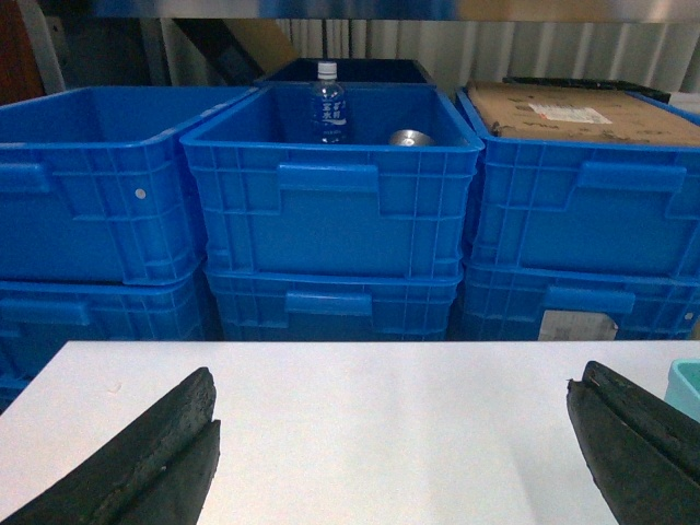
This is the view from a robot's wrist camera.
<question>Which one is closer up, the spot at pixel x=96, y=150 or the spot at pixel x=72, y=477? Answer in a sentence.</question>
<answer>The spot at pixel x=72, y=477 is nearer the lens.</answer>
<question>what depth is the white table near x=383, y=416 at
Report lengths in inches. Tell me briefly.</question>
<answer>Approximately 16.3 inches.</answer>
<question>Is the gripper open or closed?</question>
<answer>Open</answer>
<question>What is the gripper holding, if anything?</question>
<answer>Nothing</answer>
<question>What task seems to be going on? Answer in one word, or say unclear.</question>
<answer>Unclear</answer>
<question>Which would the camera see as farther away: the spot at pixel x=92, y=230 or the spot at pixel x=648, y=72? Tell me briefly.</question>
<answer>The spot at pixel x=648, y=72.</answer>
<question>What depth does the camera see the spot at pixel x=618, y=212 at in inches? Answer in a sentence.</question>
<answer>The depth is 19.6 inches.</answer>
